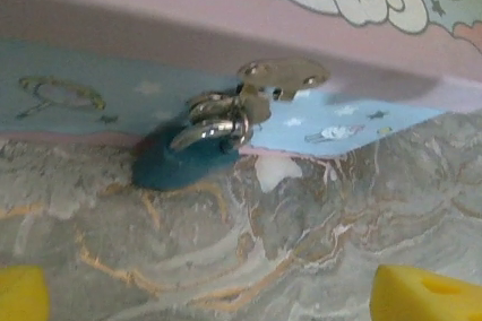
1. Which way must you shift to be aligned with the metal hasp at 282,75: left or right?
right
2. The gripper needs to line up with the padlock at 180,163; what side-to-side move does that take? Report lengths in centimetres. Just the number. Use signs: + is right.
-0.8
